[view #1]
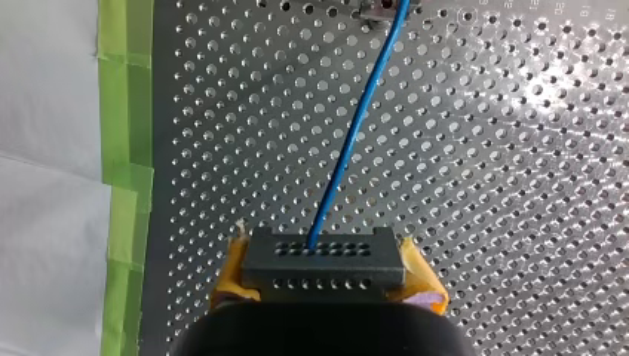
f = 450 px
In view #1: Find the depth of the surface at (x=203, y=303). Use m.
0.472 metres.

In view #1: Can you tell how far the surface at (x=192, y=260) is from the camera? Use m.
0.461 metres.

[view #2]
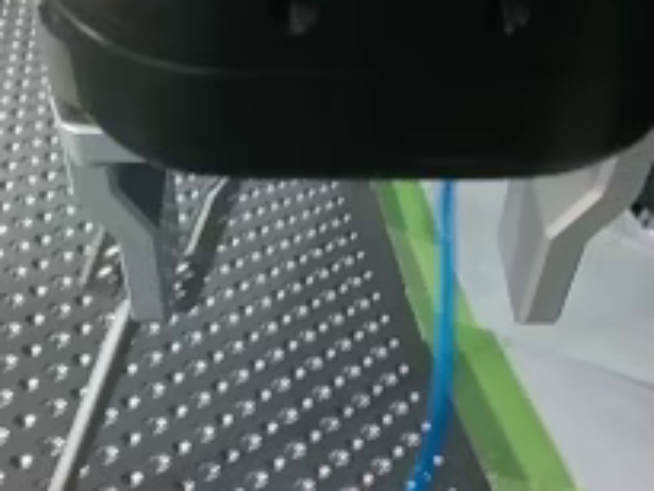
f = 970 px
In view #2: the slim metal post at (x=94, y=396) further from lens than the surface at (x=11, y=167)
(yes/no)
No.

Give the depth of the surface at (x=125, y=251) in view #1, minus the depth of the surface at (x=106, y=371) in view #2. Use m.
0.186 metres.

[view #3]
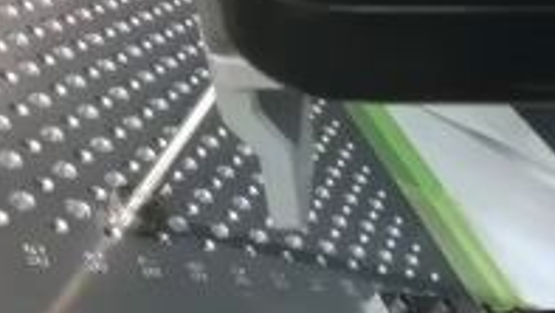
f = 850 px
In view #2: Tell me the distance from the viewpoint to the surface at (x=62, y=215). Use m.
0.473 metres.

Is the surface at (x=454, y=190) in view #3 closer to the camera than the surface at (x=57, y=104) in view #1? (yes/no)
No.

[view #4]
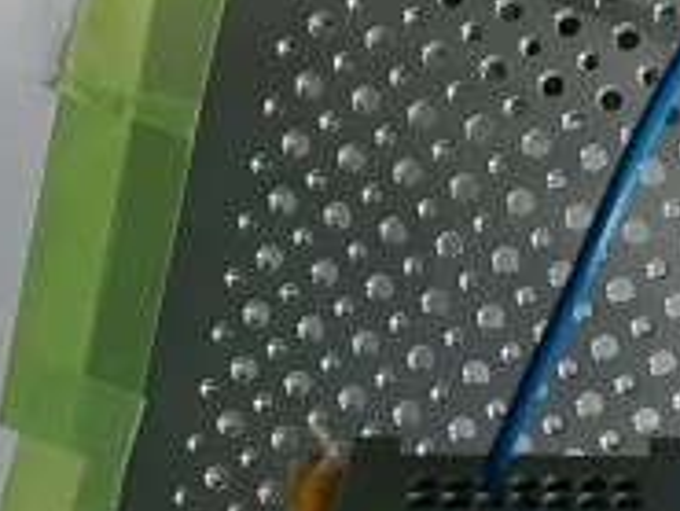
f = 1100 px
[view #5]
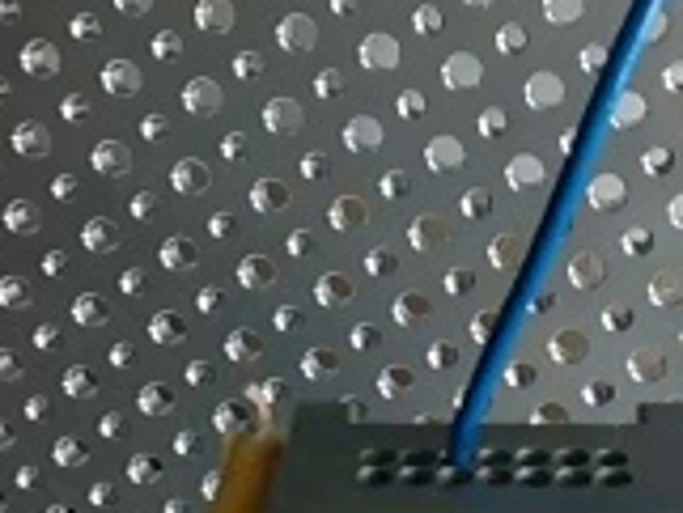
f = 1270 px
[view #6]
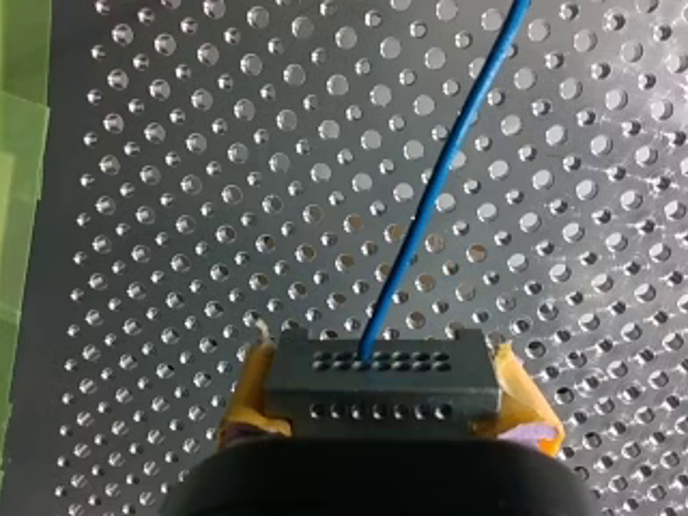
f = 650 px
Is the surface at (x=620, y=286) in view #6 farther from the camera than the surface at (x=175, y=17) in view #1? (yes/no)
No.

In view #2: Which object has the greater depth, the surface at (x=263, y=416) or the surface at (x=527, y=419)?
The surface at (x=527, y=419).

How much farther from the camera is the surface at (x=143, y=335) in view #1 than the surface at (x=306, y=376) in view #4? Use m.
0.103 metres.

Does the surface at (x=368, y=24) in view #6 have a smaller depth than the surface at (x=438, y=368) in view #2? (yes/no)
Yes.

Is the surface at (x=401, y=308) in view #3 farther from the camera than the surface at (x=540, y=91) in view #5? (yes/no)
Yes.

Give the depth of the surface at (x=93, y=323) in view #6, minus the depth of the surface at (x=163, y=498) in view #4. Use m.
-0.060 metres.

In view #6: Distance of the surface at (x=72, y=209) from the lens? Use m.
0.327 metres.

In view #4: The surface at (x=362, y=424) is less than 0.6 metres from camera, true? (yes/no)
Yes.

